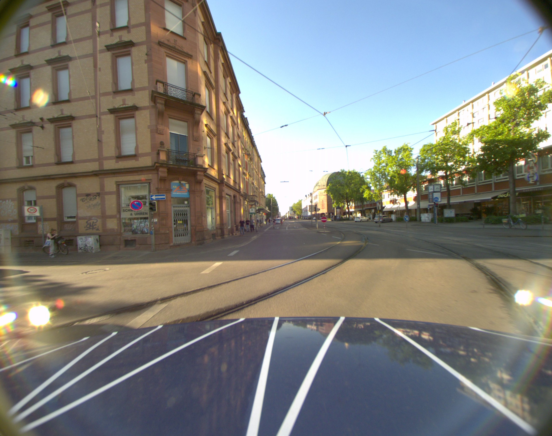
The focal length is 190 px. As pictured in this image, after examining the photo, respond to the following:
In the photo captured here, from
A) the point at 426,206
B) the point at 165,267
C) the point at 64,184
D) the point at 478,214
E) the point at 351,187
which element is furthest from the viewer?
the point at 351,187

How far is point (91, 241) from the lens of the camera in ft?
37.8

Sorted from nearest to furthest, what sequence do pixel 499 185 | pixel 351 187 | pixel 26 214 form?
pixel 26 214 → pixel 499 185 → pixel 351 187

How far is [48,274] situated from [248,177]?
23.8m

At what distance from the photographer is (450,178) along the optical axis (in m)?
26.4

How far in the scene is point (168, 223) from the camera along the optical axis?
1159 cm

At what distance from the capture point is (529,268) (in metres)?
5.79

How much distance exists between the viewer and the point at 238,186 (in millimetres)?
21917

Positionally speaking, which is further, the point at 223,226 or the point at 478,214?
the point at 478,214

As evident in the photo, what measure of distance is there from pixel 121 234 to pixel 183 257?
5118 mm

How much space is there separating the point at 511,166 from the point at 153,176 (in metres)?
33.3

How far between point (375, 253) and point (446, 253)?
2768 millimetres

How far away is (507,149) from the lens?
20.1 metres

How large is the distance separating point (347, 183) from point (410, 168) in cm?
2786

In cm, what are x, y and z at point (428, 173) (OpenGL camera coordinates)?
(2407, 740, -3090)

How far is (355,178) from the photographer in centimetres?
6327

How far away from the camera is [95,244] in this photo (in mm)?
11701

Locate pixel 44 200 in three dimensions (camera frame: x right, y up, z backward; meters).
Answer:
(-15.08, 1.25, -12.58)

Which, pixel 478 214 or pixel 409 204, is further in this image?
pixel 409 204

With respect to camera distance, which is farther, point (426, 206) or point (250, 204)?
point (426, 206)

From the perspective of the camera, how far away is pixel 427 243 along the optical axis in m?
10.8

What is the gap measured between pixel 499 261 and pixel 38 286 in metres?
15.1

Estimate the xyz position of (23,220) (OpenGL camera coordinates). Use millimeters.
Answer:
(-17110, -45, -13055)
